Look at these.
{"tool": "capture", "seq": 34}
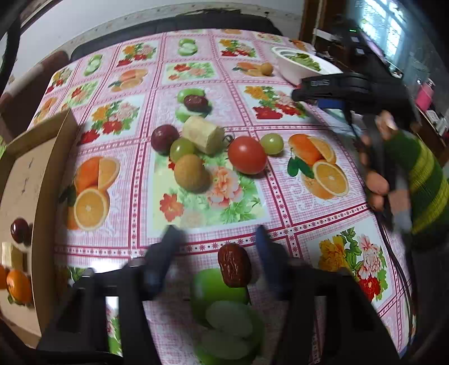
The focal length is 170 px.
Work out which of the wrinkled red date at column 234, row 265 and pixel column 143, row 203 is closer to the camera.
wrinkled red date at column 234, row 265
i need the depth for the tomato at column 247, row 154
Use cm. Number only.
13.6
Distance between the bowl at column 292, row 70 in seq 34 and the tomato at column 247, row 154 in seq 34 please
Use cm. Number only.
21.4
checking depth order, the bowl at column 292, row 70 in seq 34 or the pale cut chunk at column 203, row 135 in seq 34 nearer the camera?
pale cut chunk
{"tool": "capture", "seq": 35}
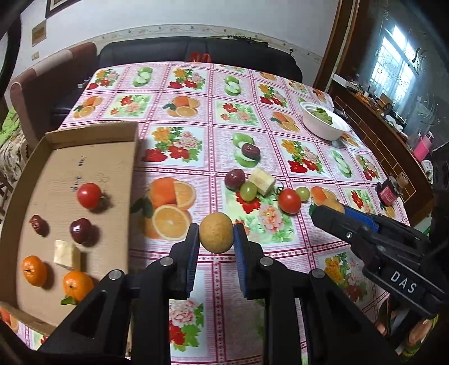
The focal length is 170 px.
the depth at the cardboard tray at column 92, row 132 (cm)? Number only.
23.0
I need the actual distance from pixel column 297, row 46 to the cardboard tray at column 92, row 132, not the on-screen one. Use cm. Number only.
190.5
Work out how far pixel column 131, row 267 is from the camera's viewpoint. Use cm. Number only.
15.2
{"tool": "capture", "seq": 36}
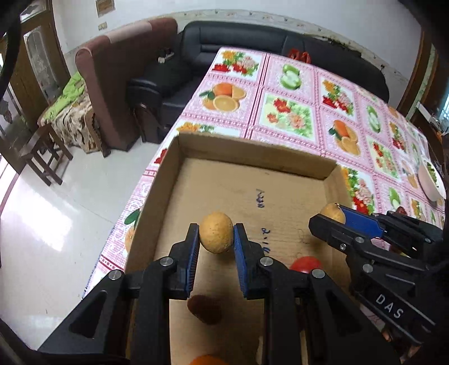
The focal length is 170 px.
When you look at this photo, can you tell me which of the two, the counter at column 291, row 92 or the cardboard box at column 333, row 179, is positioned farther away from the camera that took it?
counter
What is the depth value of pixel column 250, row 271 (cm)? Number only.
7.5
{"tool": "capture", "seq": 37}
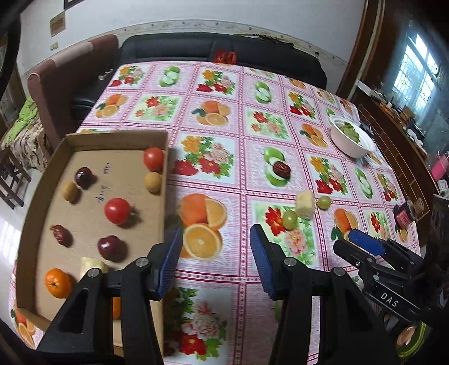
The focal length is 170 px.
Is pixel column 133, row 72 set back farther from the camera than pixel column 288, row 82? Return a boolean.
false
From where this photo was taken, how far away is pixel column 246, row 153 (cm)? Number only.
29.3
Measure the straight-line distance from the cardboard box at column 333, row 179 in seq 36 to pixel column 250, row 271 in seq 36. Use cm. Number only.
17.8
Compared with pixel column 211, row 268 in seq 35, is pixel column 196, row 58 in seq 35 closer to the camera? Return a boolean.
false
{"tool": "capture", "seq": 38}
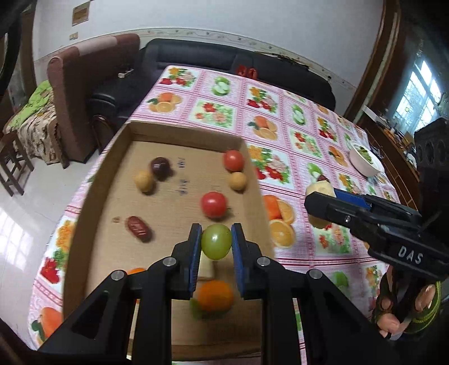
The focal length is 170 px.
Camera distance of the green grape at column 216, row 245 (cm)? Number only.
11.1
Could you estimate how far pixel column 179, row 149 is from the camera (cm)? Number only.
28.5
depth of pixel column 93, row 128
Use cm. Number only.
105.2
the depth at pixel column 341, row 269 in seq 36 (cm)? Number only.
13.1
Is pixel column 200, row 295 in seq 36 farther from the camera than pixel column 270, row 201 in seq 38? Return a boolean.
false
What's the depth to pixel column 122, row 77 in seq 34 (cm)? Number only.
26.6
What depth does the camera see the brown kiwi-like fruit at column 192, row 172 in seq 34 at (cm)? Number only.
13.3
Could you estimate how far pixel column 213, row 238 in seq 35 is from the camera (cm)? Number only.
10.9
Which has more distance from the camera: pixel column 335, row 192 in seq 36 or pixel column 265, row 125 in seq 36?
pixel column 265, row 125 in seq 36
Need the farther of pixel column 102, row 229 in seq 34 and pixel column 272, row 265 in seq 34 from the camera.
pixel column 102, row 229 in seq 34
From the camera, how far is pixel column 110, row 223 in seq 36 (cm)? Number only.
95.6
